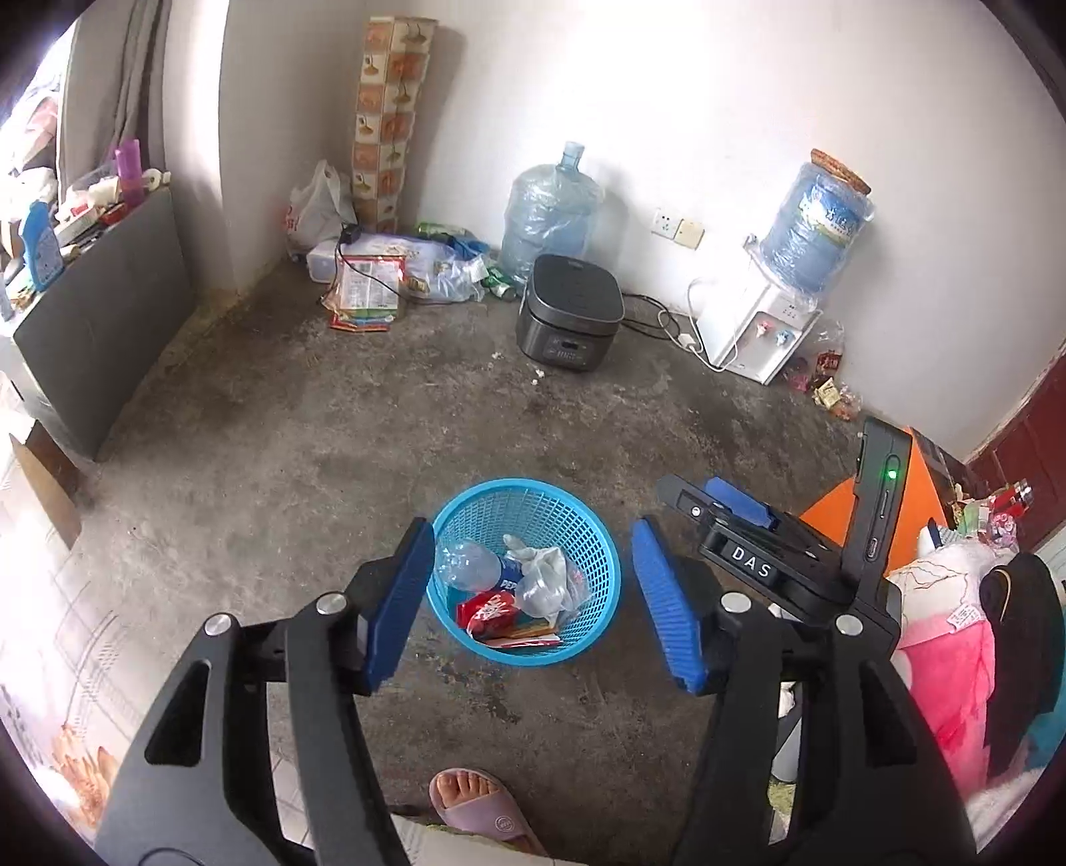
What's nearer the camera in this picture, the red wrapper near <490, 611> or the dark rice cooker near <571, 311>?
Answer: Looks like the red wrapper.
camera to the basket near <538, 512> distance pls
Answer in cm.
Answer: Close to 60 centimetres.
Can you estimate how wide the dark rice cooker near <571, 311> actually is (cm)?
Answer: Somewhere near 23 centimetres.
